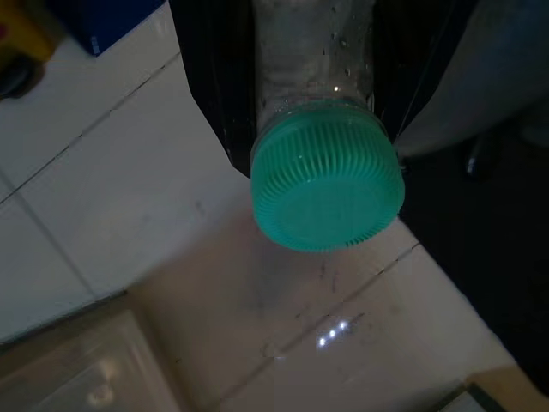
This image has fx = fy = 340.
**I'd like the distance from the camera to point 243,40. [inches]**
Depth: 2.6 inches.

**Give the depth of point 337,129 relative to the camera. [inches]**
Point 337,129 sits about 2.4 inches away.

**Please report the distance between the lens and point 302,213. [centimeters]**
About 6.9 centimeters.

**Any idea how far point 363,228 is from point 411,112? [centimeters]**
Roughly 2.7 centimeters in a straight line.

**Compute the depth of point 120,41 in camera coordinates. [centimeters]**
Approximately 66.8 centimeters.

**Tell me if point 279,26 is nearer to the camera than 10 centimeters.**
yes

